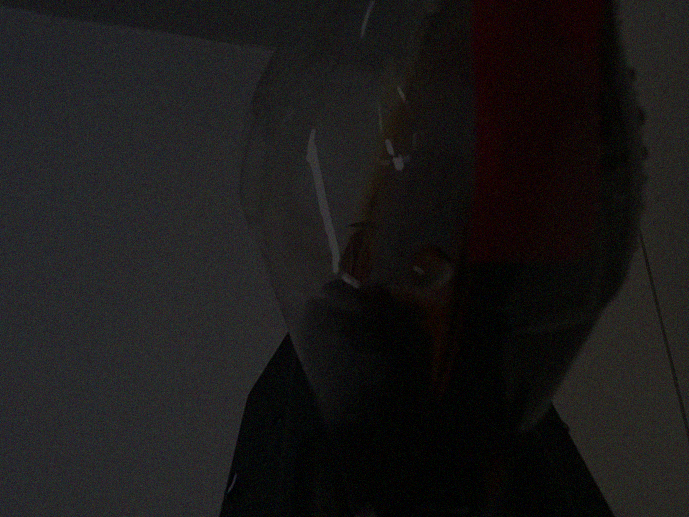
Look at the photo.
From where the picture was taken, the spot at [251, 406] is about 6.7cm away.
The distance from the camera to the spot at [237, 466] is 5.8cm.
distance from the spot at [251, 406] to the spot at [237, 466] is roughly 1.1cm
